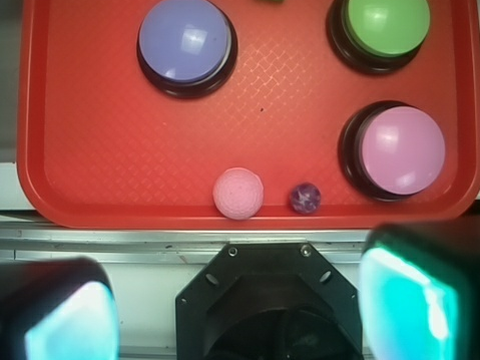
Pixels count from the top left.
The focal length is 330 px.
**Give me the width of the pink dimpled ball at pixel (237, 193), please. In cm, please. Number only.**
4.1

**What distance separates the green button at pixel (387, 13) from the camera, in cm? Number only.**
26.2

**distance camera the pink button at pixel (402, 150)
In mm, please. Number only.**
255

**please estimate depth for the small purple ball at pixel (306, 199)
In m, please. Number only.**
0.274

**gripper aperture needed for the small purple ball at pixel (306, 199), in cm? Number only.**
2.6

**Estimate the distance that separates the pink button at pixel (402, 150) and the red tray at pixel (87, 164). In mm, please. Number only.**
262

